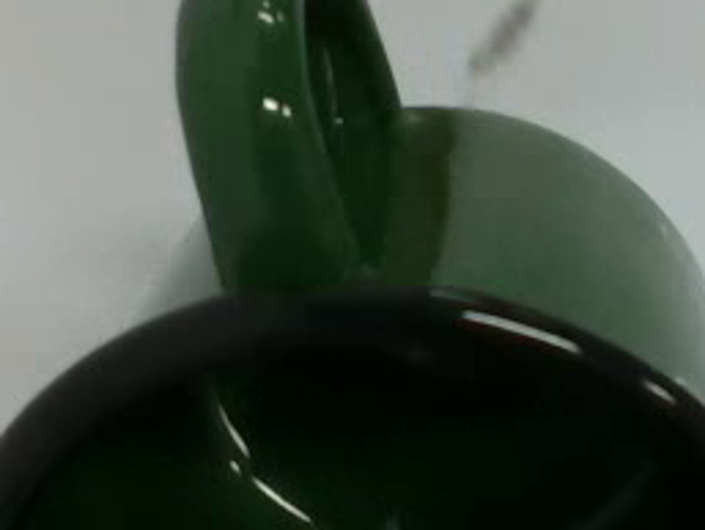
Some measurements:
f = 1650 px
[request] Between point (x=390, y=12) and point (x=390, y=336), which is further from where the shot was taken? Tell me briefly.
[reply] That would be point (x=390, y=12).
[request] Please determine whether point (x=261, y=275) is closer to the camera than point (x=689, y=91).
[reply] yes
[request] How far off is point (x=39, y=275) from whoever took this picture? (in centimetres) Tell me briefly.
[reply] Its depth is about 31.7cm.
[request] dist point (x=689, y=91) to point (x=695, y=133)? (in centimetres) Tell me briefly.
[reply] ~0.8cm
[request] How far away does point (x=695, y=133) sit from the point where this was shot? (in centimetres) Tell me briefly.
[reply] I'd estimate 29.7cm.
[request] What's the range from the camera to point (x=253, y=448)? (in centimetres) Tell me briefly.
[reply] About 20.9cm.
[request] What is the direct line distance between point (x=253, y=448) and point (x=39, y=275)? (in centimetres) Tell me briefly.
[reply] About 11.9cm.
